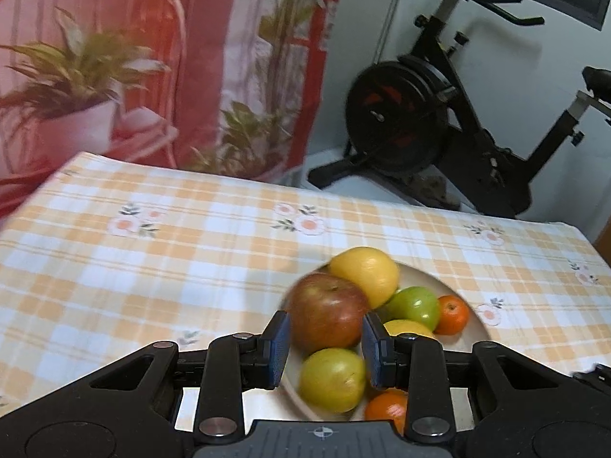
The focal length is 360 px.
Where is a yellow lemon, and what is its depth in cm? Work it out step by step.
Position in the image: (370, 268)
Edge pixels: (344, 251), (392, 293)
Size in pixels = sqrt((392 - 344)^2 + (293 - 251)^2) = 64 px
Real size ≈ 5.5 cm
Depth = focal length * real size / size in pixels = 360 * 5.5 / 64 = 30.9 cm
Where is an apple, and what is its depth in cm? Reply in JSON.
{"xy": [327, 307], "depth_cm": 25.5}
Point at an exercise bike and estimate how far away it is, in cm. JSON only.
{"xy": [399, 130], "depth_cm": 135.4}
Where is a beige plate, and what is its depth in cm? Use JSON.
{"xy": [292, 384], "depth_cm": 24.2}
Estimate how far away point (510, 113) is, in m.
1.283
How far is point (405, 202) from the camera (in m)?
1.502
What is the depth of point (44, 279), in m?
0.273
